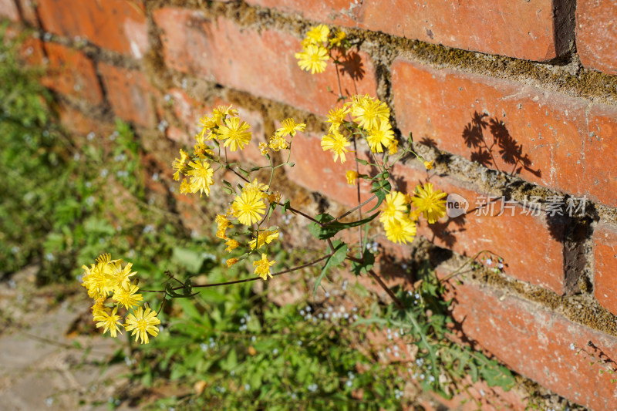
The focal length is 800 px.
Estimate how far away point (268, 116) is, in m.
0.65
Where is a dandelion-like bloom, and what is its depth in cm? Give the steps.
Pixel: (429, 202)
Edge pixels: (419, 185), (439, 218)
Apparent span = √((439 - 419)² + (218 - 185)²) = 39 px
Physical span ≈ 2.5 cm
Depth = focal length · physical span / apparent span = 800 · 2.5 / 39 = 51.3 cm
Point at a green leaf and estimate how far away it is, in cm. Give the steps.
Pixel: (333, 226)
Edge pixels: (308, 230), (379, 213)
Apparent span = √((379 - 308)² + (230 - 213)²) = 73 px
Physical span ≈ 4.7 cm
Depth = focal length · physical span / apparent span = 800 · 4.7 / 73 = 51.5 cm
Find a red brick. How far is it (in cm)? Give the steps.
Pixel: (252, 61)
Edge pixels: (155, 21), (372, 95)
Apparent span = √((372 - 155)² + (95 - 21)²) = 229 px
Physical span ≈ 18.2 cm
Depth = focal length · physical span / apparent span = 800 · 18.2 / 229 = 63.6 cm
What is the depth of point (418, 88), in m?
0.53
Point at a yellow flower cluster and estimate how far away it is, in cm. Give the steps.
Pixel: (120, 297)
Edge pixels: (94, 264), (147, 342)
Apparent span = √((147 - 94)² + (342 - 264)²) = 94 px
Physical span ≈ 6.1 cm
Depth = focal length · physical span / apparent span = 800 · 6.1 / 94 = 51.9 cm
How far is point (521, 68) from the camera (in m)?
0.48
